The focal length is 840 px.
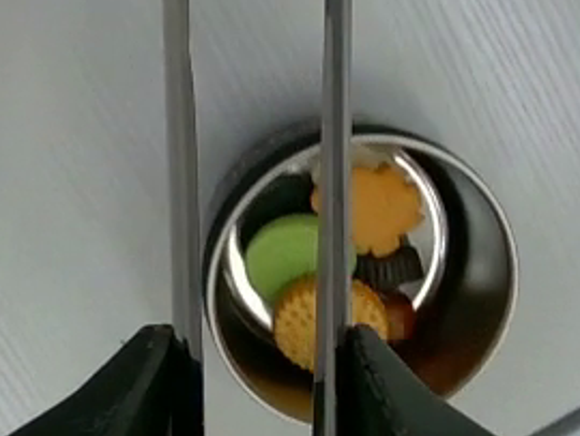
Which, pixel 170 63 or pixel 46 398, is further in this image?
pixel 46 398

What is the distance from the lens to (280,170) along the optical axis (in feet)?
1.068

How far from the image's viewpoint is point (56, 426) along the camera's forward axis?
0.318 feet

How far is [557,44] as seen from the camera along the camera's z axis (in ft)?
1.205

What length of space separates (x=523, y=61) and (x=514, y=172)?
4.9 centimetres

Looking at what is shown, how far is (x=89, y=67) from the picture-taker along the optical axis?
34.1cm

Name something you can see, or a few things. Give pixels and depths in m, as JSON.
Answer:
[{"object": "green round", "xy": [282, 248], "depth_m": 0.337}, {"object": "lunch box", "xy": [477, 278], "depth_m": 0.347}]

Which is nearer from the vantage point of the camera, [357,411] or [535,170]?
[357,411]

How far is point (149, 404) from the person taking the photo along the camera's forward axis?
0.368ft

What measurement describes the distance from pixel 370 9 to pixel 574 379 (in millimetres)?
201

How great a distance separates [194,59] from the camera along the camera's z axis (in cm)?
34.6

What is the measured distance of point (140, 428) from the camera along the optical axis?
10.3 centimetres

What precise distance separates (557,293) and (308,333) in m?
0.128

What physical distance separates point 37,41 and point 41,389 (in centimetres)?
15.2

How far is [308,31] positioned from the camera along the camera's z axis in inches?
13.80

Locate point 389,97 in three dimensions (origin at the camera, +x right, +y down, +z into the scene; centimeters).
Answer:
(4.2, -5.1, 36.2)

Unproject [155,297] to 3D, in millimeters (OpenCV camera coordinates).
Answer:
(-59, 35, 368)

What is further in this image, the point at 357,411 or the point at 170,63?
the point at 170,63
